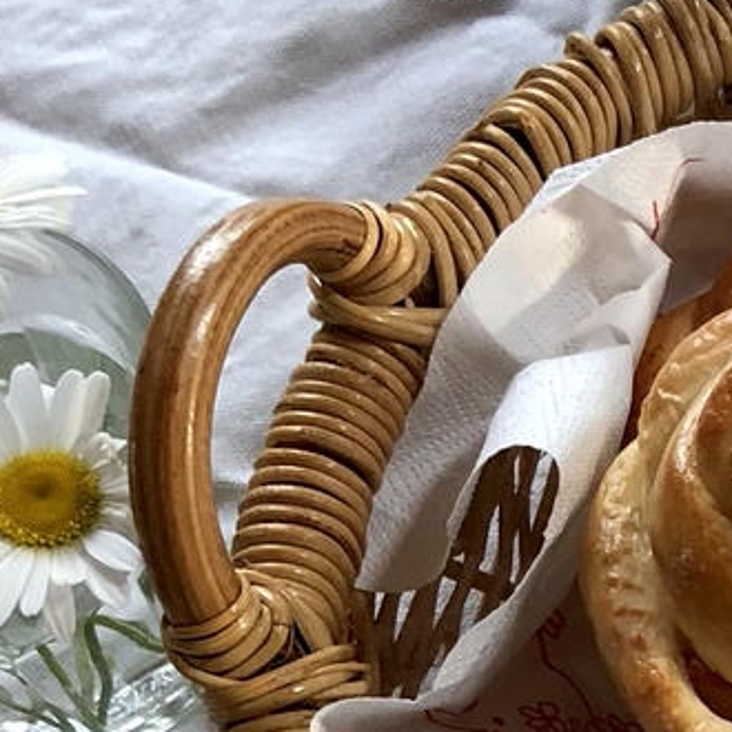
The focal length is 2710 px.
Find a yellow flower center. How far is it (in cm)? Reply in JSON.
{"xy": [43, 500], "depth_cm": 48.5}
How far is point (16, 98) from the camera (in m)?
0.651
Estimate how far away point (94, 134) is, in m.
0.647
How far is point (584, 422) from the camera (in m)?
0.489
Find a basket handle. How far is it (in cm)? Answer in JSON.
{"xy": [196, 384], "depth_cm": 44.0}
